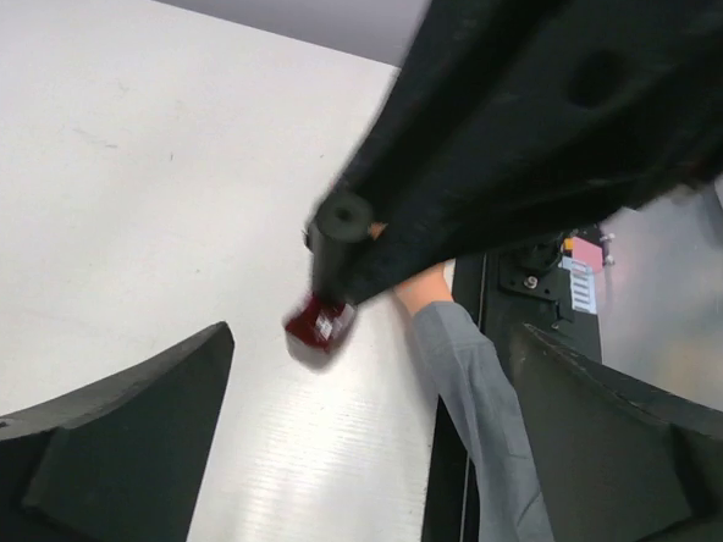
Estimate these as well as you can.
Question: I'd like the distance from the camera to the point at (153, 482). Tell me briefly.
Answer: Maybe 10.0 cm.

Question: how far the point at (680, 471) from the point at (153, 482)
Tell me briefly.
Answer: Close to 9.7 cm.

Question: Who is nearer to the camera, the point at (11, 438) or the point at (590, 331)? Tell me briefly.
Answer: The point at (11, 438), by the look of it.

